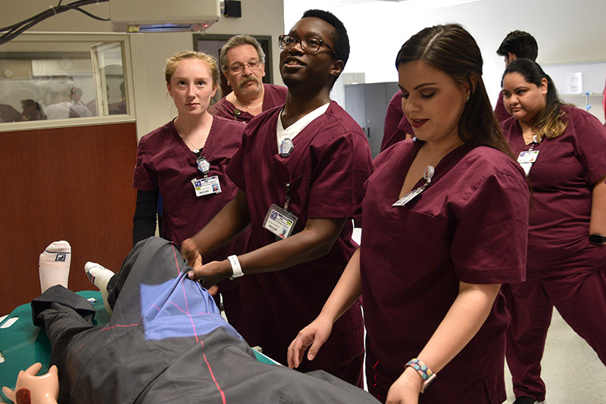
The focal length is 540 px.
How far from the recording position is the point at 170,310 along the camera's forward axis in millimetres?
1409

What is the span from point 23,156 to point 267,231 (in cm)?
176

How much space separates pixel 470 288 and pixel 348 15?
828cm

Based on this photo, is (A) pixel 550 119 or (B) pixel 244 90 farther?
(B) pixel 244 90

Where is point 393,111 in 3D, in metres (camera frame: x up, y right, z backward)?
(0.55, 0.55, -3.30)

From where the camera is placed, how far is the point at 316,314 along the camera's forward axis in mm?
1641

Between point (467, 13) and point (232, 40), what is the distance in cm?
635

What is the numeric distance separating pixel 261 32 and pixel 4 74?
2539 mm

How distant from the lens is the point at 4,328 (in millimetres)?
1802

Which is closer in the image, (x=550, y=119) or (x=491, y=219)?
(x=491, y=219)

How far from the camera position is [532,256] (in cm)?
242

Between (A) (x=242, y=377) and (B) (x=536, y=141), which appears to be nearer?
(A) (x=242, y=377)

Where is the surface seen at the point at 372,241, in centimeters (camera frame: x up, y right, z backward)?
(-9, 17, -129)

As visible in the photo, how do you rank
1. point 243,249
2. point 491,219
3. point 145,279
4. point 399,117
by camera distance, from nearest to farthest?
point 491,219 → point 145,279 → point 243,249 → point 399,117

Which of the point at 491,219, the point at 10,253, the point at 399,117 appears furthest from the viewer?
the point at 399,117

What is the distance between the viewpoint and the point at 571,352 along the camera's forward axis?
304 cm

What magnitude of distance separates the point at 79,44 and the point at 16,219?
3.14 ft

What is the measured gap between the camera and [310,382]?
1062 millimetres

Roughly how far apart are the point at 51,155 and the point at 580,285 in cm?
263

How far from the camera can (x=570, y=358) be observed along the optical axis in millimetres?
2961

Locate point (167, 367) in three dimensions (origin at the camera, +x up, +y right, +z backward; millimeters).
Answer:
(-360, -294, -1178)

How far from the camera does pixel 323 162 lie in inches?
60.3

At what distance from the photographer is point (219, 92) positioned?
254 cm
